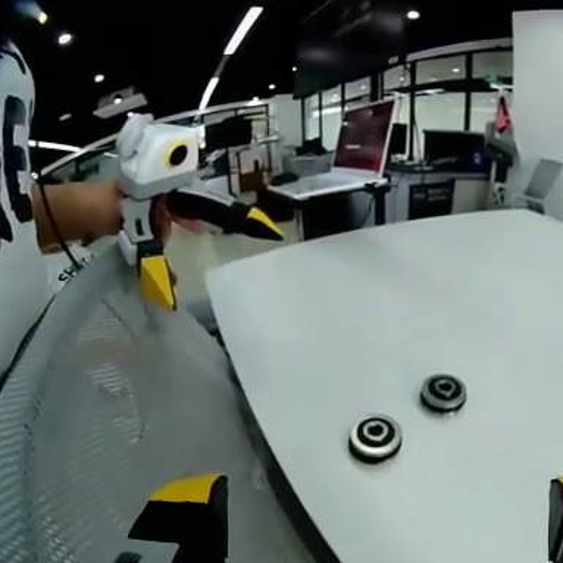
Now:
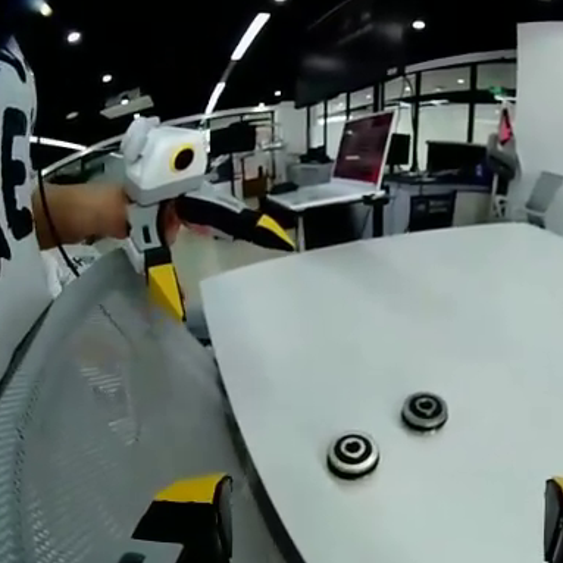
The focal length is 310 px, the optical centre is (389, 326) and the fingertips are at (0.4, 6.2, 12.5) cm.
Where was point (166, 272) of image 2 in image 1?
[158, 263]
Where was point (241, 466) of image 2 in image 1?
[257, 457]
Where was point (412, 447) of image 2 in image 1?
[433, 430]
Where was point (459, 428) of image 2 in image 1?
[478, 410]
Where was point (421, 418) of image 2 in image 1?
[440, 399]
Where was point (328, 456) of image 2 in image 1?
[350, 440]
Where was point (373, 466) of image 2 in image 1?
[396, 449]
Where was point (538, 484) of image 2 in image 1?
[546, 483]
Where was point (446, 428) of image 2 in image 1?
[464, 410]
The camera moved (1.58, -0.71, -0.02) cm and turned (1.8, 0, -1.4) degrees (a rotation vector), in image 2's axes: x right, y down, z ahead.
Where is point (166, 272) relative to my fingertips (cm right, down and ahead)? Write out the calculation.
Match in image 1: (158, 263)
Lens distortion: too large to triangulate
Depth ≈ 19.3 cm
Right of the camera ≈ -17.3 cm
Down from the camera ≈ -4.2 cm
Offset = (right, down, depth) − fingertips = (-17.3, -4.2, 19.3) − (0.4, 6.2, 12.5) = (-17.7, -10.4, 6.8) cm
Would closing now pinch that exact spot? no
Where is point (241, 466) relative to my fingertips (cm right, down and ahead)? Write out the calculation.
Match in image 1: (257, 457)
Lens distortion: too large to triangulate
Depth ≈ 23.9 cm
Right of the camera ≈ -13.4 cm
Down from the camera ≈ 12.8 cm
Offset = (right, down, depth) − fingertips = (-13.4, 12.8, 23.9) − (0.4, 6.2, 12.5) = (-13.8, 6.6, 11.4) cm
Would closing now pinch that exact spot? no
